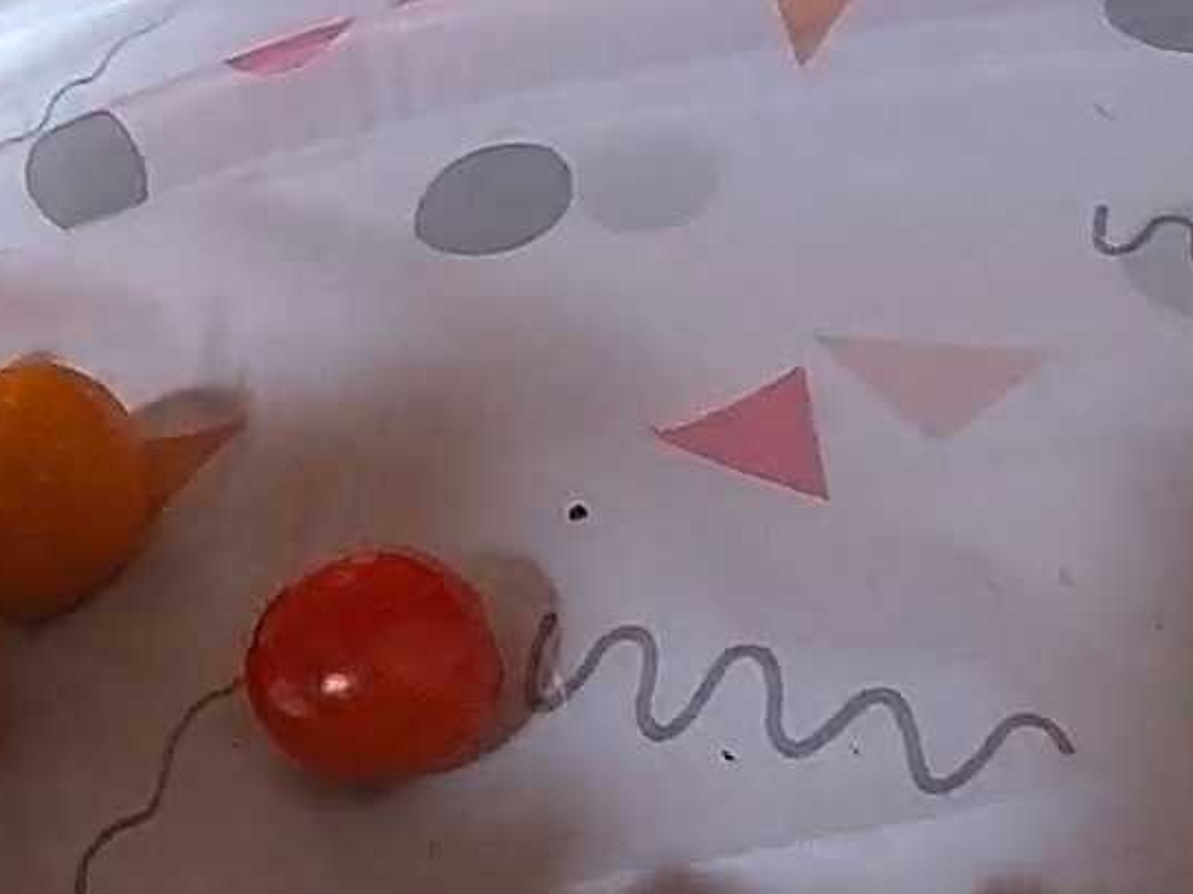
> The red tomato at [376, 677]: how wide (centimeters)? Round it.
3 centimeters.
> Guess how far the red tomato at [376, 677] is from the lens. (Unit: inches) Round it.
6 inches.
